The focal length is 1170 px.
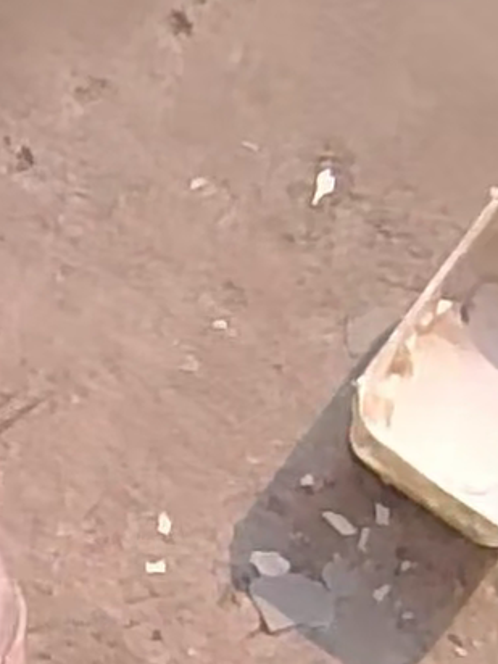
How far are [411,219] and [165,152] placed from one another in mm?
166

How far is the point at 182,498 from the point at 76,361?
11.0 cm

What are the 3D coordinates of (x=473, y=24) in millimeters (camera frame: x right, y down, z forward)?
(147, -201, 819)

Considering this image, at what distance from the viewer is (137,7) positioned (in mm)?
822

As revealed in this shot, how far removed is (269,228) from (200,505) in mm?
185

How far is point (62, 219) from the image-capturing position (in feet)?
2.54

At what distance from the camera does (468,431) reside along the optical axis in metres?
0.73

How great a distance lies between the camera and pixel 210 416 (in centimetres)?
73.2

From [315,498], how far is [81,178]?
26.3 centimetres

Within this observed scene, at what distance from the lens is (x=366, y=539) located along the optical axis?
0.71 meters

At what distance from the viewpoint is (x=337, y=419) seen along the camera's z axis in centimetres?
72.8

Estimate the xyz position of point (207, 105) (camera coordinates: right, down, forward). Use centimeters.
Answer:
(-2.8, -14.7, 79.3)

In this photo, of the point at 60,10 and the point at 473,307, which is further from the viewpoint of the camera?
the point at 60,10

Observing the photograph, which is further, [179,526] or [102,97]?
[102,97]

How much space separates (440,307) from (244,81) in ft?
0.67

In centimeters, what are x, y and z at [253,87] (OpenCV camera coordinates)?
(0.2, -15.8, 79.5)

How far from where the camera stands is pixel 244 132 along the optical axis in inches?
30.88

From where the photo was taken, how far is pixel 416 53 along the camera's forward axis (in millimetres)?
809

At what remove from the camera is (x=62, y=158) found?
0.79 meters

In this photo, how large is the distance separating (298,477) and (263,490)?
0.91 inches
